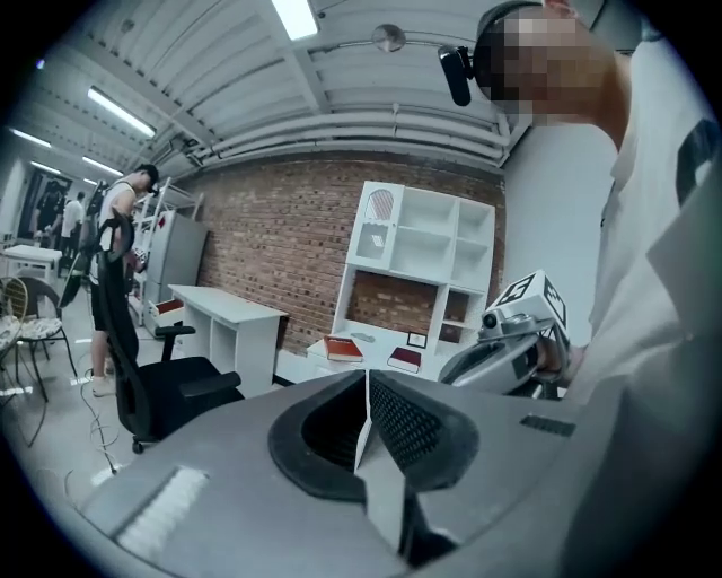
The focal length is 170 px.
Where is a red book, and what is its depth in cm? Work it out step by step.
Pixel: (340, 348)
Edges: (326, 347), (359, 350)
Span in the image = √((359 - 326)² + (350 - 347)²) = 33 px
Actual span ≈ 17.1 cm
Distance from the camera = focal length · actual span / span in the image = 170 · 17.1 / 33 = 88.1 cm
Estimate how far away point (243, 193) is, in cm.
177.1
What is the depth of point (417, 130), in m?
1.179
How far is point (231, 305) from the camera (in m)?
1.277
